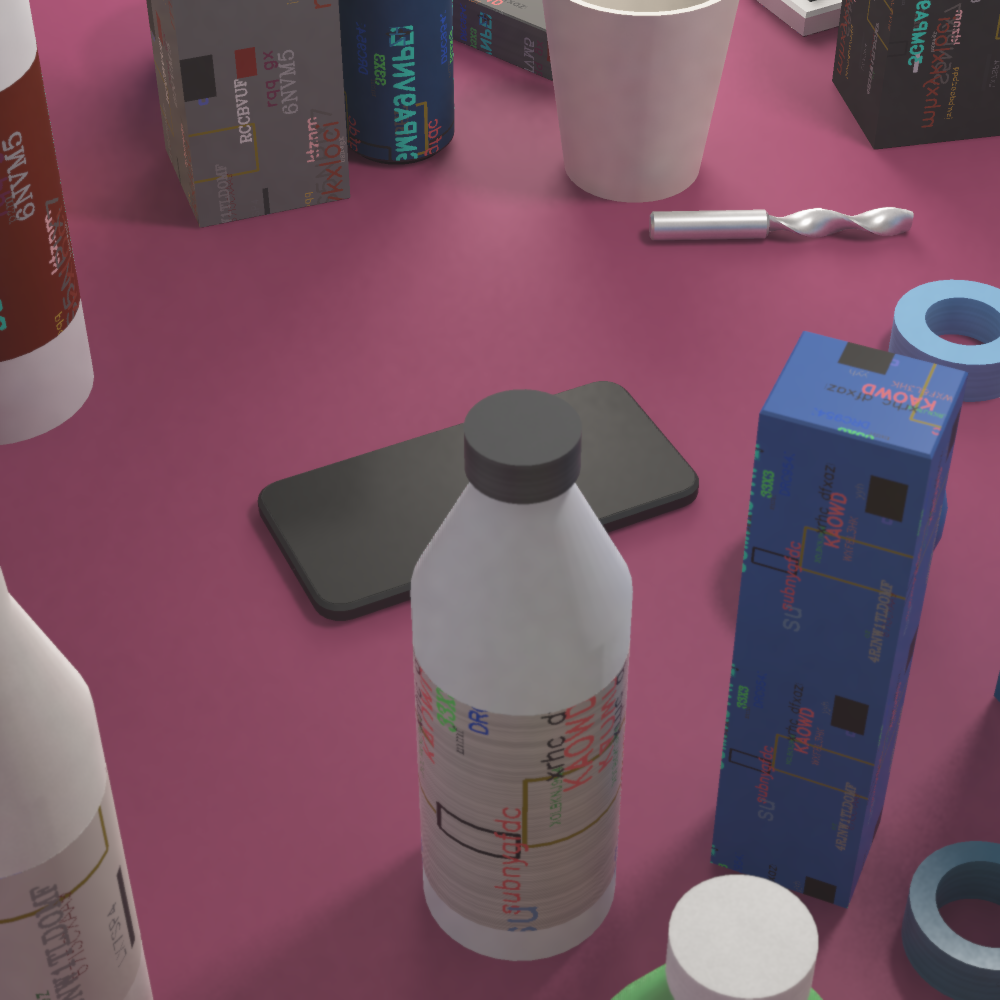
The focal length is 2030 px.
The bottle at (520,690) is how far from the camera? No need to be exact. 537 mm
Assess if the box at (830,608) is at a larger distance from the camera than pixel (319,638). No
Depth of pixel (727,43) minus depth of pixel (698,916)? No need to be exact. 471 mm
